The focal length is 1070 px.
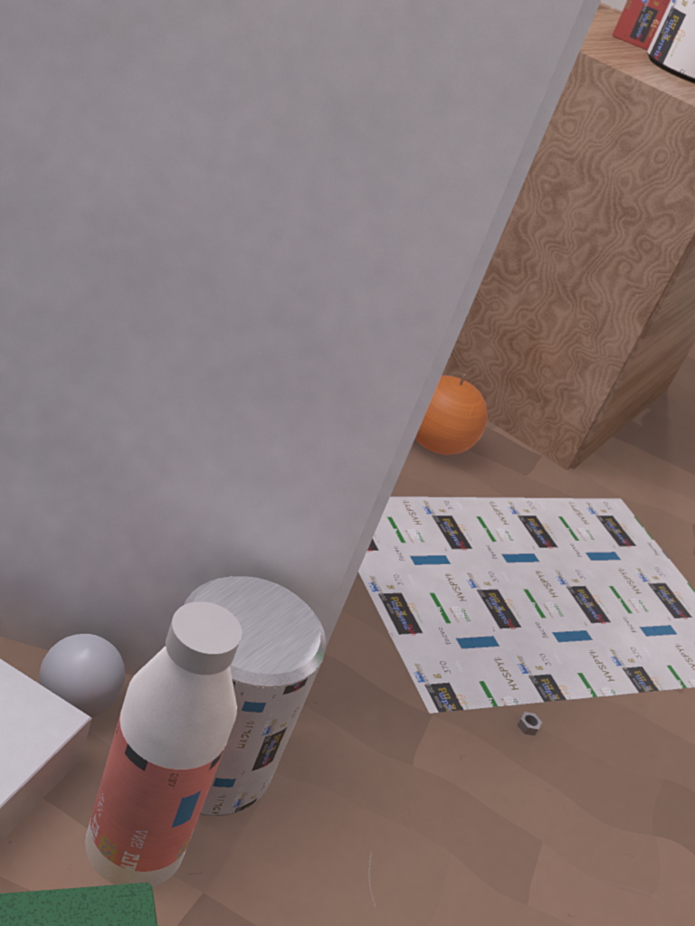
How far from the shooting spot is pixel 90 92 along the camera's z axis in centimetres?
43.9

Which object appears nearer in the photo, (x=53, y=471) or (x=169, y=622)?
(x=53, y=471)

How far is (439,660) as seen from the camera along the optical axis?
71.3 centimetres

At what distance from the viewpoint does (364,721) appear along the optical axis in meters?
0.650

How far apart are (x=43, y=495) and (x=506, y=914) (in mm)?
330

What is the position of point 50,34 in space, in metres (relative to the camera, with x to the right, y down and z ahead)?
(-0.119, -0.171, 0.428)

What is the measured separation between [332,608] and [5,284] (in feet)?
0.782

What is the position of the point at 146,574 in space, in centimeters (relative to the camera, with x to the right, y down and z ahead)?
(-10.9, 6.0, 58.0)

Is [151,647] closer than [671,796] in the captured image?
Yes

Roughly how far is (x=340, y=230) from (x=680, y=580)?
53.9 centimetres

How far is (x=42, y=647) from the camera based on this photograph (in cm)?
61.8

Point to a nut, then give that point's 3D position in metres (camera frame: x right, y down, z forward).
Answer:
[531, 721], at (0.119, 0.167, 0.691)

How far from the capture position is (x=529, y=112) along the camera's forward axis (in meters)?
0.427

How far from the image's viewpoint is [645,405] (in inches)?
43.59

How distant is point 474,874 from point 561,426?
18.32 inches

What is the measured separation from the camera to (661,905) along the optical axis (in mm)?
608

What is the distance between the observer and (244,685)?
0.502 metres

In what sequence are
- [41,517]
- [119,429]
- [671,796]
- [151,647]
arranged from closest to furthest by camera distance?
[119,429] < [41,517] < [151,647] < [671,796]
